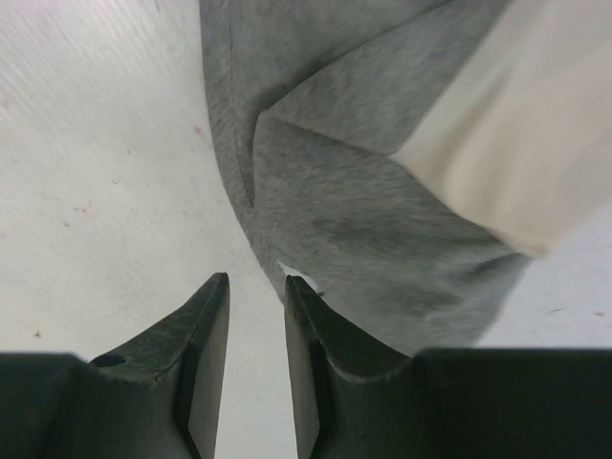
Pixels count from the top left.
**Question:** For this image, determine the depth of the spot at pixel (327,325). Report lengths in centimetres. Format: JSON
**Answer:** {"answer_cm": 9.3}

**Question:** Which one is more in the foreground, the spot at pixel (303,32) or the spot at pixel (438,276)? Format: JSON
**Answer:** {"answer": "spot at pixel (303,32)"}

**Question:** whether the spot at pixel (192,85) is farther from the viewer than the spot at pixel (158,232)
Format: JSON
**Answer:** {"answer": false}

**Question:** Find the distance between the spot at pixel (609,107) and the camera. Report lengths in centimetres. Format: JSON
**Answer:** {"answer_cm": 18.0}

